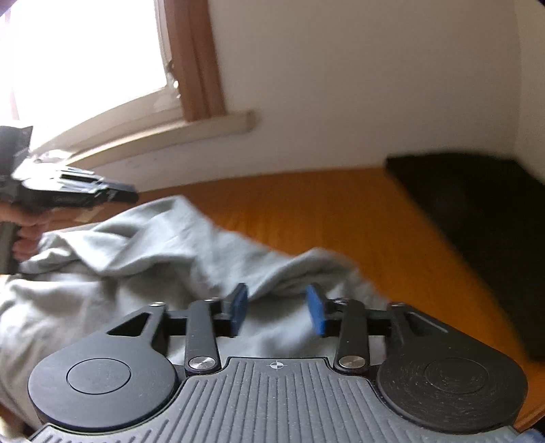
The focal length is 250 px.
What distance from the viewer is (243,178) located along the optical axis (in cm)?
41.2

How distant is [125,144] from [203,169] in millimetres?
159

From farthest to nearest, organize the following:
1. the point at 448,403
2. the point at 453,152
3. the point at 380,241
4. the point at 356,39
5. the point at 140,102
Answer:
the point at 140,102 → the point at 453,152 → the point at 356,39 → the point at 380,241 → the point at 448,403

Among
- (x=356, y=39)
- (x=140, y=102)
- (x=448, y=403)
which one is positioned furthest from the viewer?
(x=140, y=102)

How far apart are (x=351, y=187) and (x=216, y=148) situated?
0.231m

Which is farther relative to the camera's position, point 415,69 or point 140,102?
point 140,102

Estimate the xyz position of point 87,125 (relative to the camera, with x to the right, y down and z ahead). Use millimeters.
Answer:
(-485, -261, 482)

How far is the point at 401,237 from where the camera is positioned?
0.253 metres

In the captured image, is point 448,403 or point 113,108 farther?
point 113,108

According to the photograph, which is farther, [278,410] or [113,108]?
[113,108]

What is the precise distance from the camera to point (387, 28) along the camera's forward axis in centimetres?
28.1

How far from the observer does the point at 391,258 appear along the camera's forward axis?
231 millimetres

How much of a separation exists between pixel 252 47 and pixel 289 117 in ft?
0.429

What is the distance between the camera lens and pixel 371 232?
267 millimetres

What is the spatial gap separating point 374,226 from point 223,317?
0.748ft

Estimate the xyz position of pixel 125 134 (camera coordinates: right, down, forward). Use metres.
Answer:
(-0.316, -0.195, 0.443)

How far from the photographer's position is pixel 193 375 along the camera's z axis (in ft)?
0.171

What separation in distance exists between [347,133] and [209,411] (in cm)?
42.6

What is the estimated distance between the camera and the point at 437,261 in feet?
0.708

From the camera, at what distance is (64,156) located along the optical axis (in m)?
0.458

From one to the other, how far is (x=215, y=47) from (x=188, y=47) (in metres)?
0.044

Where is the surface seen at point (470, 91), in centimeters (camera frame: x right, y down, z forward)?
(35.6, -24.8, 31.3)

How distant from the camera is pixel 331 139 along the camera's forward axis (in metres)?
0.404
